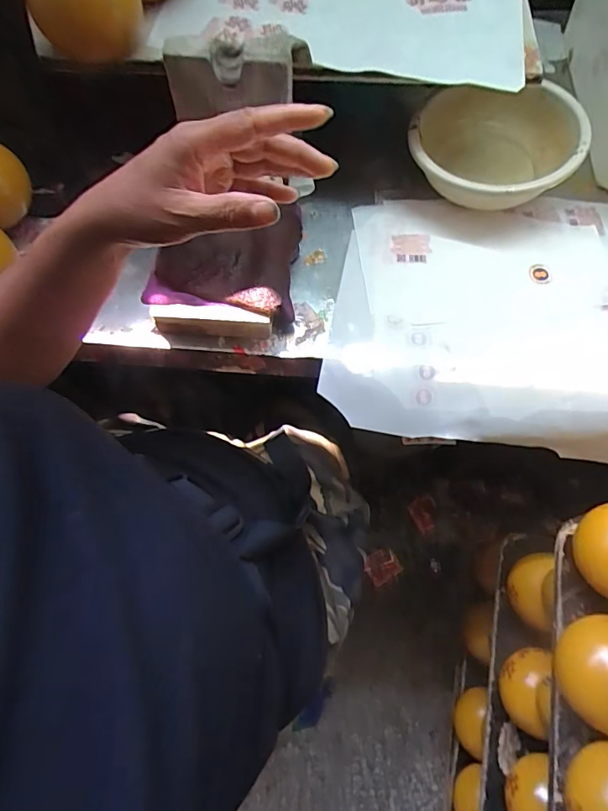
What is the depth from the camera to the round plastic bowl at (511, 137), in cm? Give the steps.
Edge pixels: (407, 145), (590, 145)
Physical size parallel to the image plane ≈ 21.9 cm
Apparent size = 590 − 407 = 183 px
Focal length ≈ 470 px
Distance = focal length × physical size ÷ apparent size = 470 × 21.9 ÷ 183 = 56.2 cm
